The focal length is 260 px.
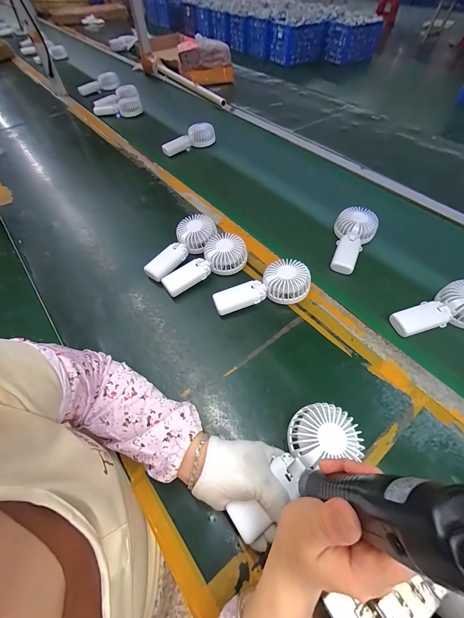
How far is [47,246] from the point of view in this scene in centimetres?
58.9

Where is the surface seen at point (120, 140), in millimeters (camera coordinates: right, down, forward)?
(-382, -578, 886)

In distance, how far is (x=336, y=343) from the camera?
445 millimetres

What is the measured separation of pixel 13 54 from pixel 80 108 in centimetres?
58.6

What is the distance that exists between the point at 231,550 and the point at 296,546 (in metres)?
0.163

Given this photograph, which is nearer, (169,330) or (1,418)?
(1,418)

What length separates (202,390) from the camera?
407 mm

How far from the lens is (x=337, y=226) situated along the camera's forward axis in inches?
23.08

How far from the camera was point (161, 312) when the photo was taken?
0.490 m

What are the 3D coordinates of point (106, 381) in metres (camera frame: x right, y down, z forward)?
(-0.161, 0.093, 0.333)

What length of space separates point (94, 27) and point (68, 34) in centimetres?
39.4

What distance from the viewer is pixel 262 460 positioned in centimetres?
29.8

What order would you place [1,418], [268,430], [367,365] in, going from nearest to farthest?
1. [1,418]
2. [268,430]
3. [367,365]

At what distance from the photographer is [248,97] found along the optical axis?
41.25 inches

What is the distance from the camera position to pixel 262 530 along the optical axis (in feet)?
0.914

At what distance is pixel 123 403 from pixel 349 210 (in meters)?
0.582

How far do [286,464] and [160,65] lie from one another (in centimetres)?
153.2

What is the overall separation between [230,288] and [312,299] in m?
0.157

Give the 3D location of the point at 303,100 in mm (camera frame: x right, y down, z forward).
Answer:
(281, -816, 1016)

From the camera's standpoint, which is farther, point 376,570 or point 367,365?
point 367,365

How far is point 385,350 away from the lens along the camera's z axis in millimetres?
435

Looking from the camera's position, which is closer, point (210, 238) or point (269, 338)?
point (269, 338)

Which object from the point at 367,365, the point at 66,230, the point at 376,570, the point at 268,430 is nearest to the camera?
the point at 376,570
